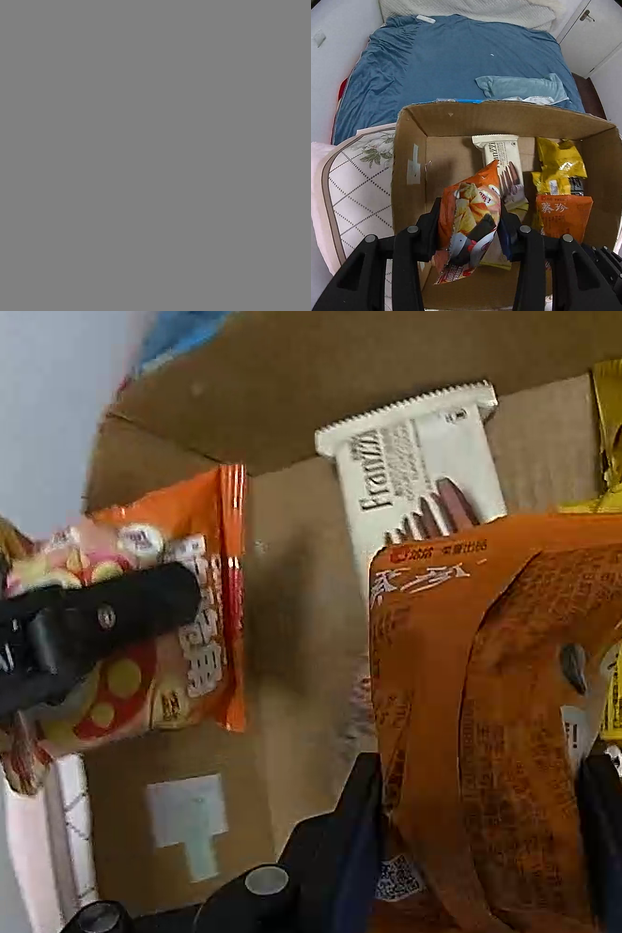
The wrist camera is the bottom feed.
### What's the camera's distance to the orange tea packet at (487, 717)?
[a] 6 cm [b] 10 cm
b

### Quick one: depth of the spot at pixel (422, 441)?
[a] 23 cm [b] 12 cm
a

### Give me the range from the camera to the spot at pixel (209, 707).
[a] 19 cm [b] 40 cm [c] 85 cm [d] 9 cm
a

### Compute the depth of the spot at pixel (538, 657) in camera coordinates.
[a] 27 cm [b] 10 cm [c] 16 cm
b

